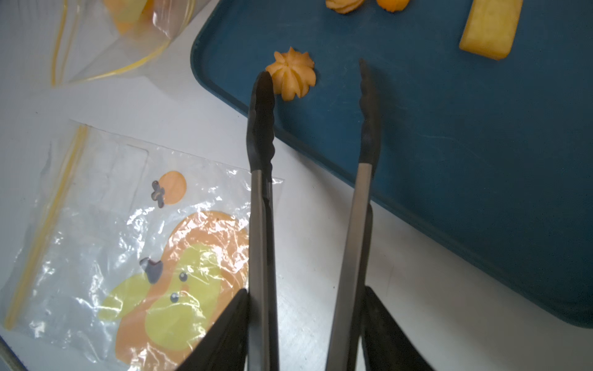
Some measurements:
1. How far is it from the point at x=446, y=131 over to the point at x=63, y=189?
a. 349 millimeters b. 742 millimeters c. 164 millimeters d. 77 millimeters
a
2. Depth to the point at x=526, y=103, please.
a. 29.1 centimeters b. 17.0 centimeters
b
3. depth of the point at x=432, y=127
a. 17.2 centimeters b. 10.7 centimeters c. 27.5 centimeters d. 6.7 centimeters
a
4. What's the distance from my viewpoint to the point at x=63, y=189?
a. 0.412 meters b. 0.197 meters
b
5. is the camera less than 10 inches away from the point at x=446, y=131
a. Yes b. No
a
